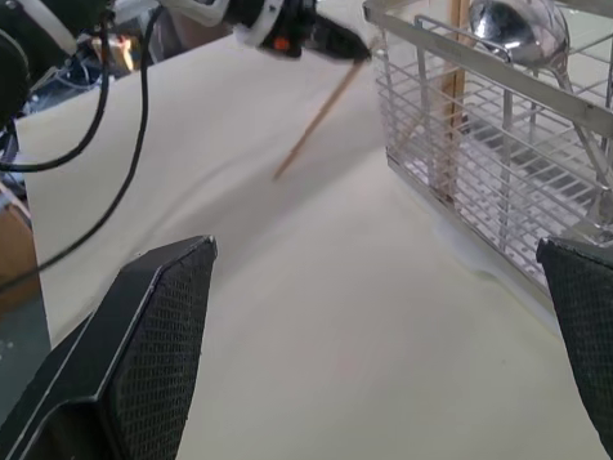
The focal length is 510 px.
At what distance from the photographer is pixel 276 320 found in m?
0.322

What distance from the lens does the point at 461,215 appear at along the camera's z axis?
1.123 ft

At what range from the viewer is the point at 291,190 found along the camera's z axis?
42.4cm

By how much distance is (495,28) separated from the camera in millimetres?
246

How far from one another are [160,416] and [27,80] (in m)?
0.260

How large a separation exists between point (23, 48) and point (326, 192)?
0.766 ft

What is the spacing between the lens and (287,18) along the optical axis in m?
0.358

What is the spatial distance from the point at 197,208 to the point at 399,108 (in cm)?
18.7

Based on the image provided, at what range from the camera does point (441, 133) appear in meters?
0.331

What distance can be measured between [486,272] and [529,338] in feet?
0.173

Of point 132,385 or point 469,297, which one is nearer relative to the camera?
point 132,385

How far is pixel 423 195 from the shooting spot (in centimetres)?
38.2

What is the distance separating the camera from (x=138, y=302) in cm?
6.9

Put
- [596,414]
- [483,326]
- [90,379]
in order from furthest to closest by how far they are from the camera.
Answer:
[483,326]
[596,414]
[90,379]

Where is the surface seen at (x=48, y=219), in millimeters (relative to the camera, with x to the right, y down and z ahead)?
(-237, -9, 460)

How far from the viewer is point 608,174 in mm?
220

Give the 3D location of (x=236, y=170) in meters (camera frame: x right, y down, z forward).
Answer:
(-0.064, -0.054, 0.462)

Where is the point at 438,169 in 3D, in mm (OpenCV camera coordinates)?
(92, -42, 353)

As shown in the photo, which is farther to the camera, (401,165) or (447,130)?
(401,165)

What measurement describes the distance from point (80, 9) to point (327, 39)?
17.7 centimetres

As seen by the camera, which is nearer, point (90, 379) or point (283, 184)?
point (90, 379)

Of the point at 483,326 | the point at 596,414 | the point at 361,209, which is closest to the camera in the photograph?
the point at 596,414

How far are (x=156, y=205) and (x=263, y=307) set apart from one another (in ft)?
0.555
